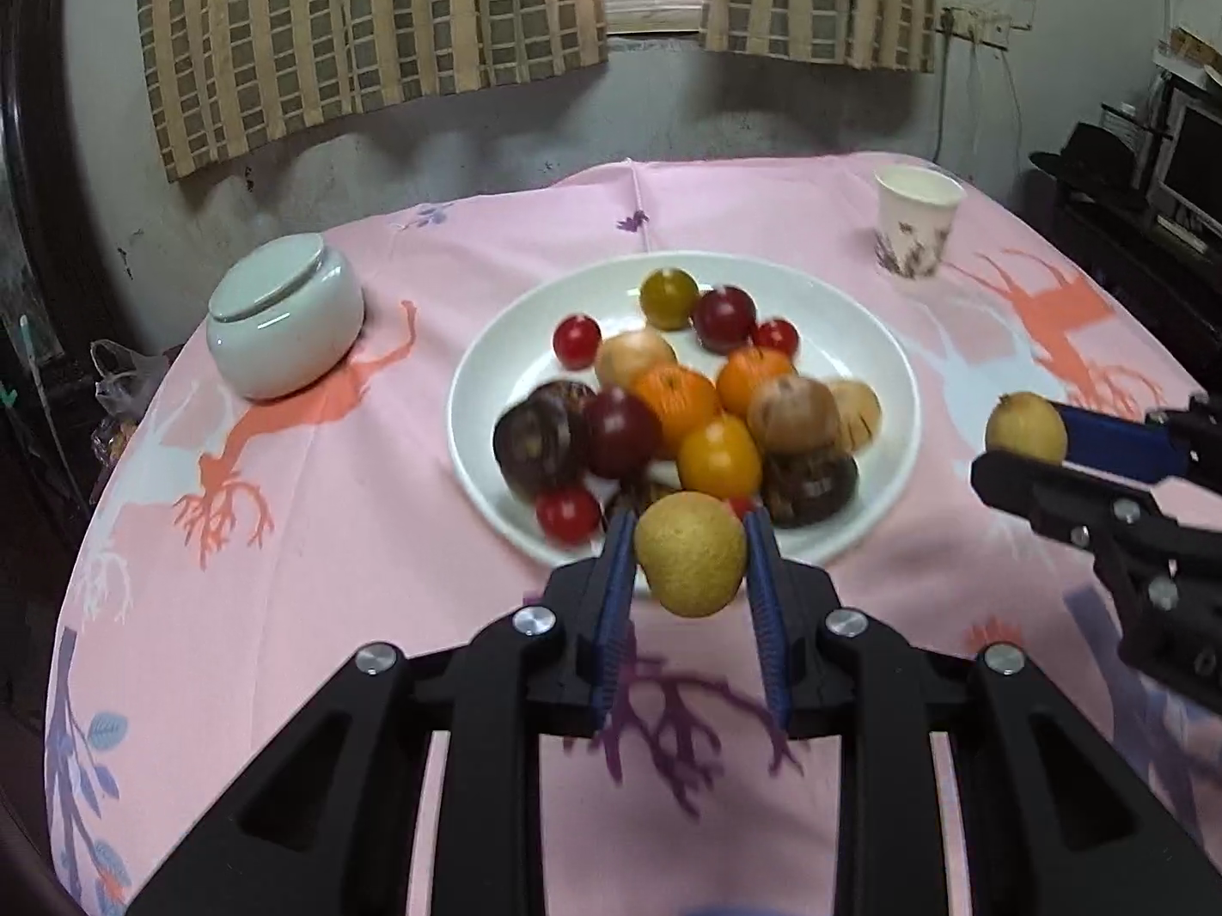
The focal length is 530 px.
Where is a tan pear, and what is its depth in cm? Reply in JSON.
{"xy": [689, 552], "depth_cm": 10.4}
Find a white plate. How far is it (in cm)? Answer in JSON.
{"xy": [868, 349], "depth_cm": 30.8}
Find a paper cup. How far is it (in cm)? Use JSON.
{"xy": [916, 225], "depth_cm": 35.4}
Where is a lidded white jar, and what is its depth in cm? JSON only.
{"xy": [283, 323], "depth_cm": 27.8}
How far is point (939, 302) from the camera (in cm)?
37.5
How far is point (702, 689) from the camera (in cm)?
18.6
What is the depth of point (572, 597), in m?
0.09
